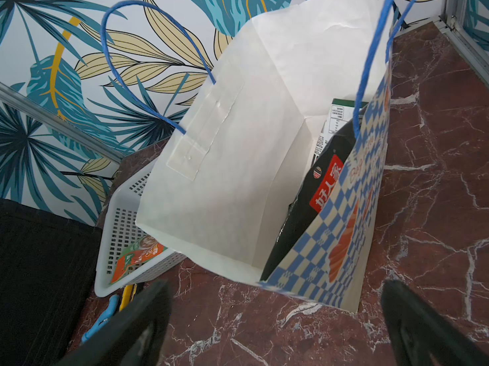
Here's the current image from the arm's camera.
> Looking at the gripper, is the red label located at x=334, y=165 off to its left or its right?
My answer: right.
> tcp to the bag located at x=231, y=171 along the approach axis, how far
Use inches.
That'd be 9.1 in.
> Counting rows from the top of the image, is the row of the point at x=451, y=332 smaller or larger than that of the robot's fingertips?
The row number is larger for the point at x=451, y=332.
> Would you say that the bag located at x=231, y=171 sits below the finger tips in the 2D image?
No.
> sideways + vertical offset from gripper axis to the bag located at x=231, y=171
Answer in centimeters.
Shift 6.8 cm to the left and 6.9 cm down.
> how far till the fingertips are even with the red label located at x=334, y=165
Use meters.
0.103 m more.
